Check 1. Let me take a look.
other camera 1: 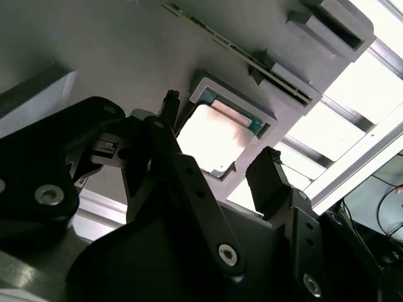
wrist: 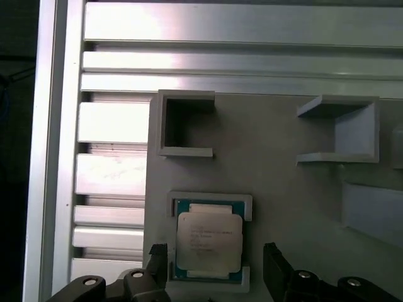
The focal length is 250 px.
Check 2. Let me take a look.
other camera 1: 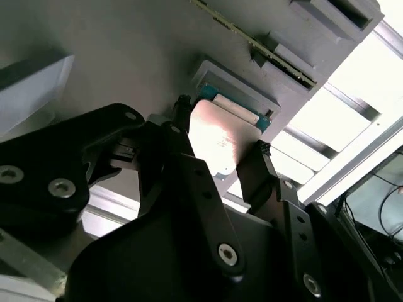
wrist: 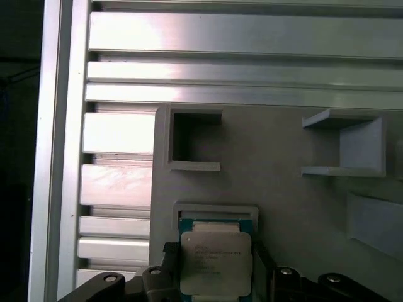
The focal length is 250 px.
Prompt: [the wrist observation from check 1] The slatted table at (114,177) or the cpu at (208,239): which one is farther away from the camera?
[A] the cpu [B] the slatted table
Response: [B] the slatted table

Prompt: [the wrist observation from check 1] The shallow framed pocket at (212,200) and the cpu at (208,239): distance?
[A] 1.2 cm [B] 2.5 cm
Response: [B] 2.5 cm

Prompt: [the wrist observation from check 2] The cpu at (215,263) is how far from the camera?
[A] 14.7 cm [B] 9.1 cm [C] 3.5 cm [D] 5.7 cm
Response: [A] 14.7 cm

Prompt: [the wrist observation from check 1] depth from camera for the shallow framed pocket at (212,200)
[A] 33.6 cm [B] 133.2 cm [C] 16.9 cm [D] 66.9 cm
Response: [C] 16.9 cm

